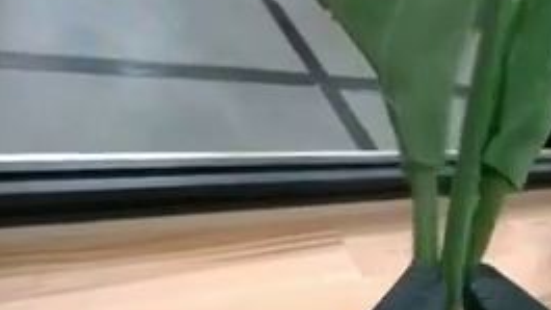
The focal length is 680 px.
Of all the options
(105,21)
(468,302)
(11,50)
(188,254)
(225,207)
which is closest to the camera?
(468,302)

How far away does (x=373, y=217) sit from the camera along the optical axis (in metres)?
0.386

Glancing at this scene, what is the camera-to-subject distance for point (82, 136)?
1.640 meters

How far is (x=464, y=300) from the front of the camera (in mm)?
90

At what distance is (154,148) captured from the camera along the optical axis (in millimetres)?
1687

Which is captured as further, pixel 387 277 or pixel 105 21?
pixel 105 21

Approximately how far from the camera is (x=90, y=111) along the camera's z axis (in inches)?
67.40

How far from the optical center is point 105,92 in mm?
1786

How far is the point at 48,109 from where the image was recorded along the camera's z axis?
5.489 feet

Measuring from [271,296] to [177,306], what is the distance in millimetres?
44

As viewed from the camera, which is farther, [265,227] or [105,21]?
[105,21]

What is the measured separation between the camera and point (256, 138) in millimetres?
1851

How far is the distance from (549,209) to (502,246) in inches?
3.05

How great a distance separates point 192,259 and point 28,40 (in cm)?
166.7

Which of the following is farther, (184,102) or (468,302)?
(184,102)

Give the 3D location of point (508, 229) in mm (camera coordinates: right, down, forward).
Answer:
(151, 48, 418)

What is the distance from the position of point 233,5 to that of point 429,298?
2.352 meters

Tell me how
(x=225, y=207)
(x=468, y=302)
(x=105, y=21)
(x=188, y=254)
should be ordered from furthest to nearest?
(x=105, y=21) > (x=225, y=207) > (x=188, y=254) > (x=468, y=302)

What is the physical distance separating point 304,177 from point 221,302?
9.4 cm

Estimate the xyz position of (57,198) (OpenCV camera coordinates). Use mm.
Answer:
(-91, 19, 307)

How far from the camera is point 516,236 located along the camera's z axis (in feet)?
1.362

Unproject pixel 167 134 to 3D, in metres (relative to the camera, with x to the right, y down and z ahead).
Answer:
(-0.257, -0.050, 1.742)

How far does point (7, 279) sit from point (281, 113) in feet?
5.596
